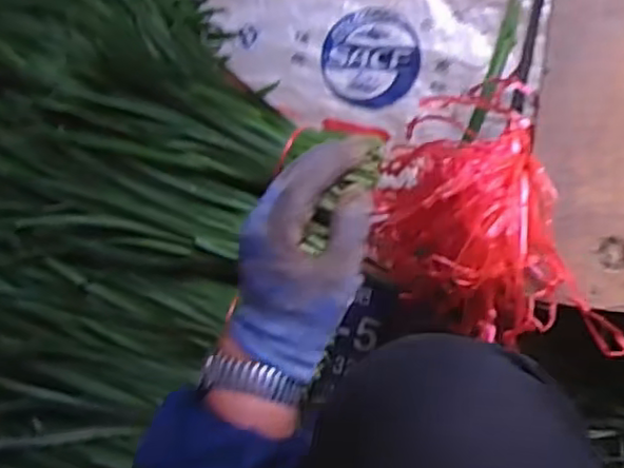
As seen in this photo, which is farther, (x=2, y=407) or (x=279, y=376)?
(x=2, y=407)

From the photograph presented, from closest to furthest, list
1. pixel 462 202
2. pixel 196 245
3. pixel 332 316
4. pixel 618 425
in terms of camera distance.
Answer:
pixel 332 316 → pixel 462 202 → pixel 618 425 → pixel 196 245

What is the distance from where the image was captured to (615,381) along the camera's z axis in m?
0.624

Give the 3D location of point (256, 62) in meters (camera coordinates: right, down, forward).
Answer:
(-0.065, -0.200, 0.813)

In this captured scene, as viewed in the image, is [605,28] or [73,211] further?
[73,211]

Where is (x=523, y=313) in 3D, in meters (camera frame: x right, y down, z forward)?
(0.154, 0.058, 0.502)

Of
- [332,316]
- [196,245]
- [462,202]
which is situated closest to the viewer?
[332,316]

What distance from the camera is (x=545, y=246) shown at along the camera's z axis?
0.498 meters

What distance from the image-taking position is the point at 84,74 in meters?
0.803

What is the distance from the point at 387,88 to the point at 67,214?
0.393 metres

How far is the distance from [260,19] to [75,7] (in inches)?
8.32

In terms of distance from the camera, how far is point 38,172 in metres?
0.772

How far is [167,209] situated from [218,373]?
0.359 metres

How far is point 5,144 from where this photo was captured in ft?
2.559

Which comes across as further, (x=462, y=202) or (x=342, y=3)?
(x=342, y=3)

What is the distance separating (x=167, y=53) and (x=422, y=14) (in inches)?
12.12

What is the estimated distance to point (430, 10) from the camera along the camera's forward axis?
78.2cm

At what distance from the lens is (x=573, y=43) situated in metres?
0.517

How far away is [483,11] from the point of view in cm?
77.1

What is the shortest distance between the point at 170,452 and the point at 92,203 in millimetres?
412

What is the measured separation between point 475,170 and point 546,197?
5.6cm

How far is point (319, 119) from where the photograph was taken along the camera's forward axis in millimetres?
802

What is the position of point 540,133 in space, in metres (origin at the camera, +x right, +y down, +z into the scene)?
(0.171, -0.075, 0.517)
